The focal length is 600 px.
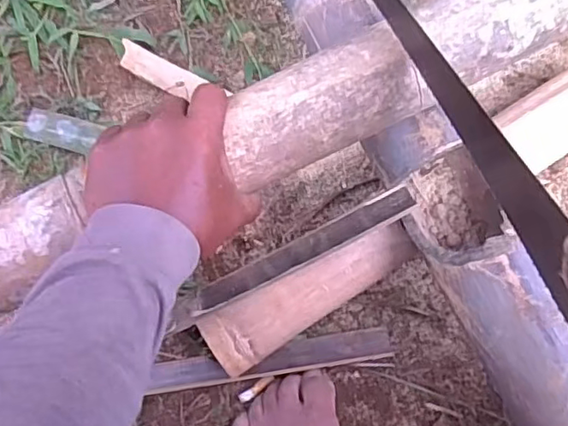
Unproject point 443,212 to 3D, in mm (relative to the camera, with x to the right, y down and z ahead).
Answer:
(144, 0, 544)

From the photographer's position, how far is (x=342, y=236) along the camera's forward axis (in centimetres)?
51.6

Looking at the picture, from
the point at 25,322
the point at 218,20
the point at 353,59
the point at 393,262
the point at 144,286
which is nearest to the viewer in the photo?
the point at 25,322

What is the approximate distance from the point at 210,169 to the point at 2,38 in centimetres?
43.2

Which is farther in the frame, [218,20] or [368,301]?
[218,20]

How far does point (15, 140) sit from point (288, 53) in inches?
12.38

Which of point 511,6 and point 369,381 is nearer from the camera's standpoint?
point 511,6

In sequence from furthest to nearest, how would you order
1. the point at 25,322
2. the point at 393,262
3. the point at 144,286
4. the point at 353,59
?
the point at 393,262 > the point at 353,59 > the point at 144,286 > the point at 25,322

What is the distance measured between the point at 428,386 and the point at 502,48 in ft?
1.069

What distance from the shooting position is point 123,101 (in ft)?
2.225

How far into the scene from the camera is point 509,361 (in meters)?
0.470

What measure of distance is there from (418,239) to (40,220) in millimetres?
302

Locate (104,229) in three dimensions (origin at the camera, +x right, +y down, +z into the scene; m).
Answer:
(-0.107, 0.010, 0.364)

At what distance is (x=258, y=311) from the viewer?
539 mm

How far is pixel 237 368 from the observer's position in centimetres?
54.0

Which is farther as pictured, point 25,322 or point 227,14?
point 227,14

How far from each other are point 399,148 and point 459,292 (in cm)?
12.7

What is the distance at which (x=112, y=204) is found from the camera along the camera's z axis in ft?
1.242

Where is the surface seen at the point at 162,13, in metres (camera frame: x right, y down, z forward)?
(-0.141, -0.234, 0.710)

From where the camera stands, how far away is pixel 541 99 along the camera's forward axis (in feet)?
1.923

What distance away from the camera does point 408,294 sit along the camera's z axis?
2.018 feet

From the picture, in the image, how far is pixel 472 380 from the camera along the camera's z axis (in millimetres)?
589

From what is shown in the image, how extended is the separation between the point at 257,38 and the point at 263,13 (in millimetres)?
34
